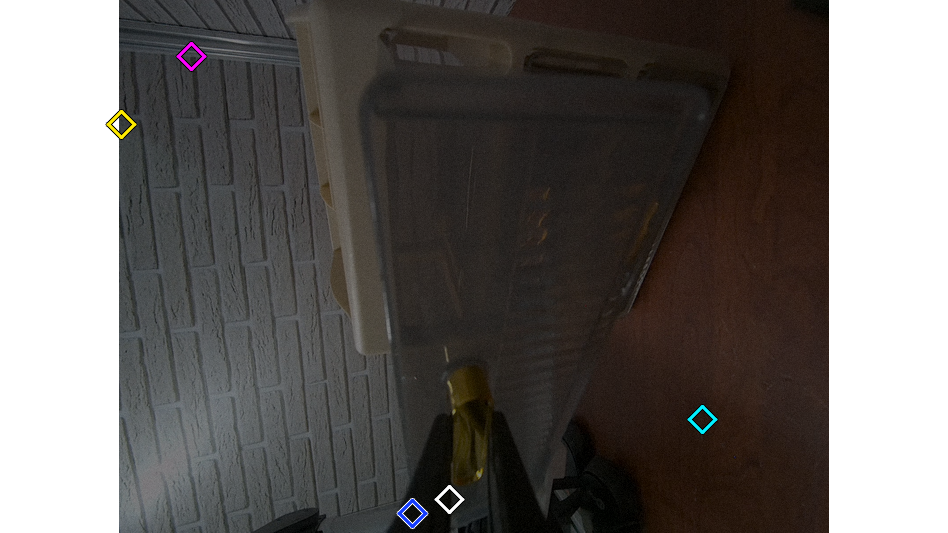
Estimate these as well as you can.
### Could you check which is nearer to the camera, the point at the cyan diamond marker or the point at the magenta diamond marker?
the point at the cyan diamond marker

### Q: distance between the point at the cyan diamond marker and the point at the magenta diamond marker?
88.5 cm

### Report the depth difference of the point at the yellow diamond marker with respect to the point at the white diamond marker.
44.1 cm

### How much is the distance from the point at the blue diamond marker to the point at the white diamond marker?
2.1 cm

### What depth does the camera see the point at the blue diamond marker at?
6.1 cm

